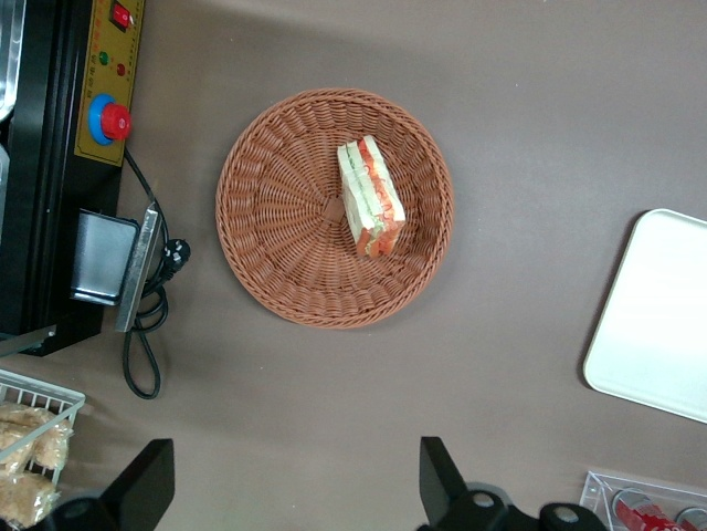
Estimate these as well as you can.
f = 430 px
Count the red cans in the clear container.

There are two red cans visible.

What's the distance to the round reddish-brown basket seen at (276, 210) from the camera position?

Approx. 57 centimetres.

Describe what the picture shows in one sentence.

A robot gripper is over a grey surface holding a wicker basket with a wrapped sandwich in it, a white tray, a black machine with a yellow control panel, a white basket of packaged bread-like items, and a clear container of red cans.

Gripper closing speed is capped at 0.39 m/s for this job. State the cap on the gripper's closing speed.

0.39 m/s

